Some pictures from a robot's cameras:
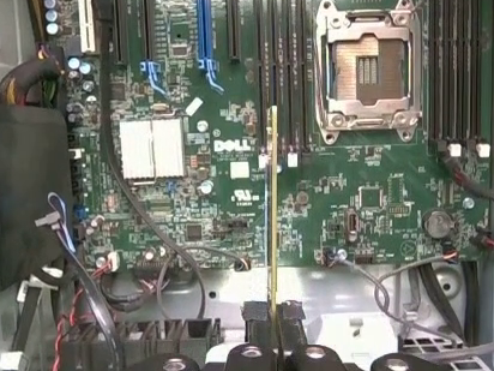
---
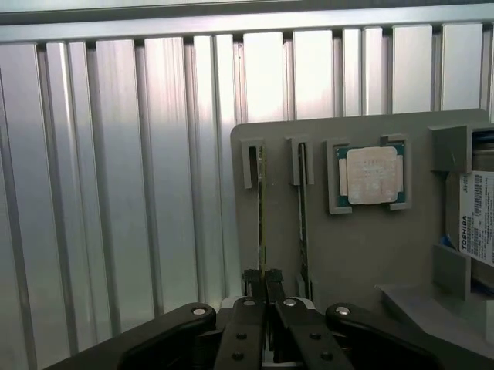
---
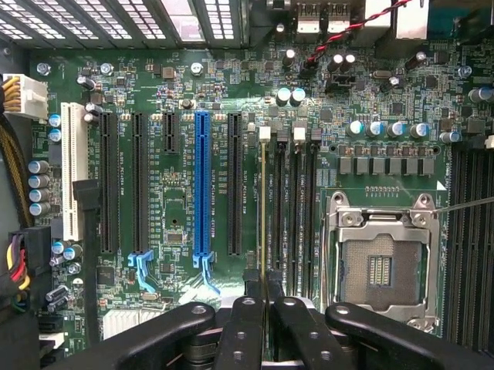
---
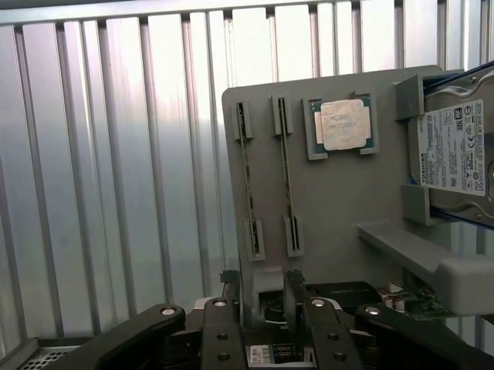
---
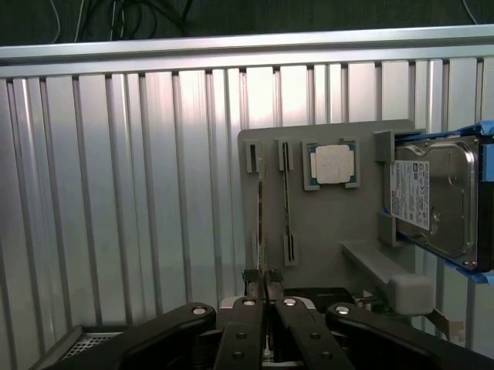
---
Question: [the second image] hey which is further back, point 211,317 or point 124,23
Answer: point 124,23

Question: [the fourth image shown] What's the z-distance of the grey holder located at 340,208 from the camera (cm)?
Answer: 29.0 cm

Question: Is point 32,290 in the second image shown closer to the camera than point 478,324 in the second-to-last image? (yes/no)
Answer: yes

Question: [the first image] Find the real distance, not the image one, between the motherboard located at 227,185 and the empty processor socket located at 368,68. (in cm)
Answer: 13.4 cm

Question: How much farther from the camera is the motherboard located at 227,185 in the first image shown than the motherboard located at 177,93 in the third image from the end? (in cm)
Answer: 15.7 cm

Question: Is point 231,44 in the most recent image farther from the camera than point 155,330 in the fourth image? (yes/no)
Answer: yes

